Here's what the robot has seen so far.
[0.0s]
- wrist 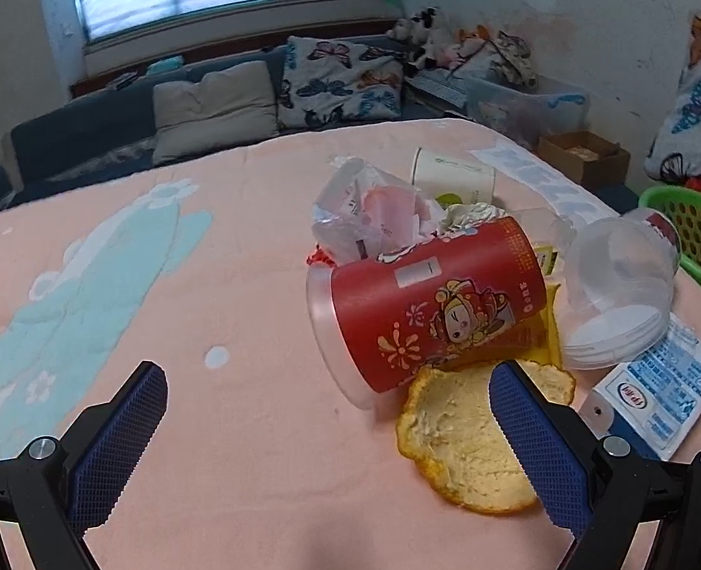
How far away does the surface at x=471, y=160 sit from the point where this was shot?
Approximately 0.528 m
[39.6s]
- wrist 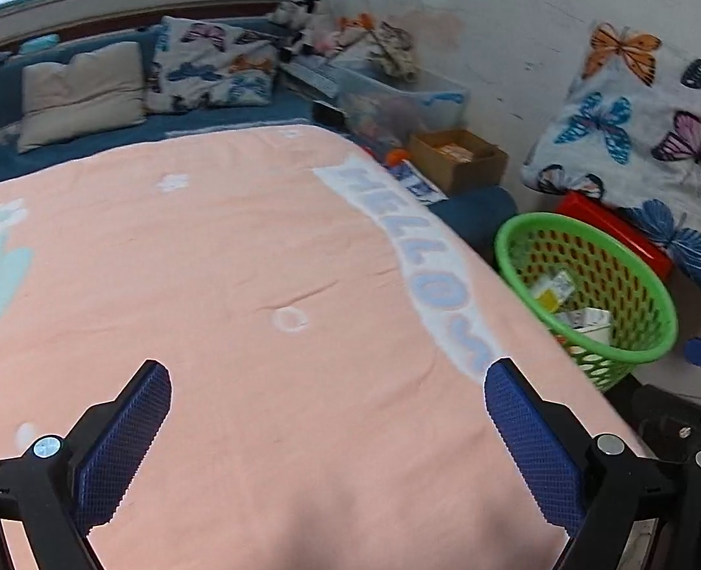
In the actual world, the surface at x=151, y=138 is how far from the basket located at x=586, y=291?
Approximately 1.455 m
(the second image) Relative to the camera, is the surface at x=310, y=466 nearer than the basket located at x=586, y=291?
Yes
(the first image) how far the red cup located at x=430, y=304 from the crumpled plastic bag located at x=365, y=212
Approximately 0.123 m
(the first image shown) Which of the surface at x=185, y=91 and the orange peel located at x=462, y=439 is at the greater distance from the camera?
The surface at x=185, y=91
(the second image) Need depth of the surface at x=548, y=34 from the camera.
Approximately 0.875 m
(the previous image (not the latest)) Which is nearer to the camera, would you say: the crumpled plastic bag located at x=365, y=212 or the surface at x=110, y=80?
The crumpled plastic bag located at x=365, y=212
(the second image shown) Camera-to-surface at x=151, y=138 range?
Approximately 1.296 m
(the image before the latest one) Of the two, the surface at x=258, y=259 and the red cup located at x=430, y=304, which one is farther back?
The surface at x=258, y=259
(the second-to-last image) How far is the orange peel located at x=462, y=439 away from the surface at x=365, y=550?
Approximately 0.080 m
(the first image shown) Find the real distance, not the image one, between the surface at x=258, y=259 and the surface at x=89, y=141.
Approximately 1.869 m
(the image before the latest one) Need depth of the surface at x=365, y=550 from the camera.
Approximately 0.170 m
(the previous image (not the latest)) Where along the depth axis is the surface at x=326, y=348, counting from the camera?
Approximately 0.194 m
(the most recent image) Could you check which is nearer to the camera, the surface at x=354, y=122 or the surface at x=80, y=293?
The surface at x=80, y=293
